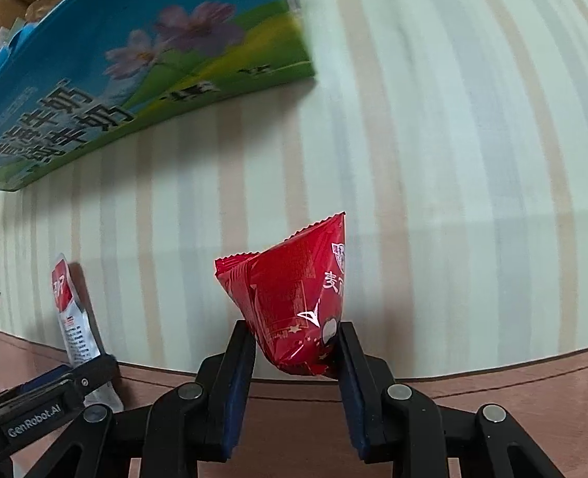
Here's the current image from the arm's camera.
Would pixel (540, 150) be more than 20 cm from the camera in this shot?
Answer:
No
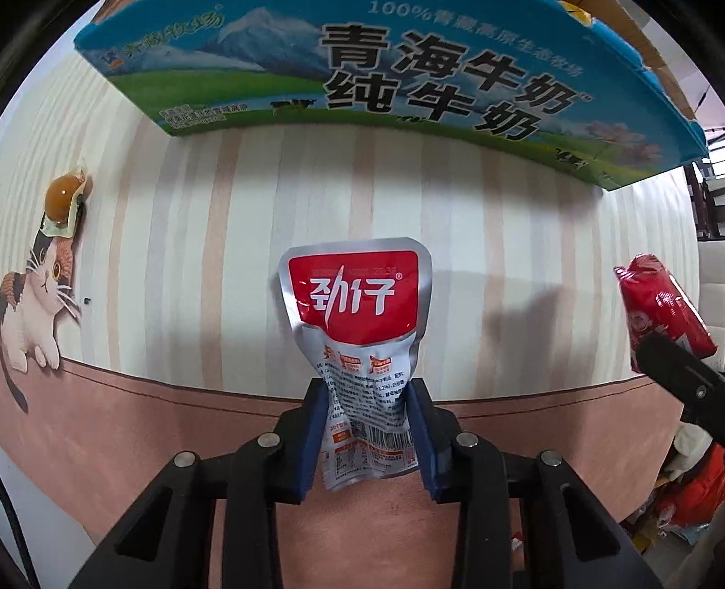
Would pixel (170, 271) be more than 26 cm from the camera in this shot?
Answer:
No
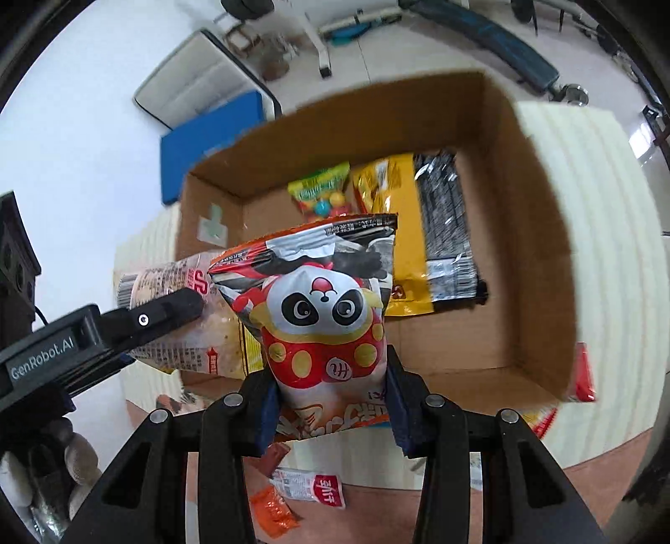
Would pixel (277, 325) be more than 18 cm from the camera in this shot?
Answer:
No
